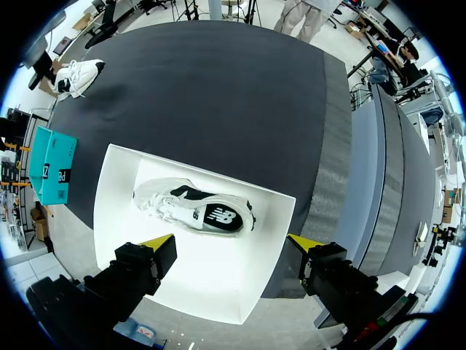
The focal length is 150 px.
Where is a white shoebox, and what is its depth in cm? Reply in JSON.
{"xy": [215, 281], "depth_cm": 36.2}
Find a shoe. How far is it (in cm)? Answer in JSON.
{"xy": [172, 200], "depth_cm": 29.0}
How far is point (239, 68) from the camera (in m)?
0.40
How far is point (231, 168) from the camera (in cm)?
38.1
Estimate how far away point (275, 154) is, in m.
0.38
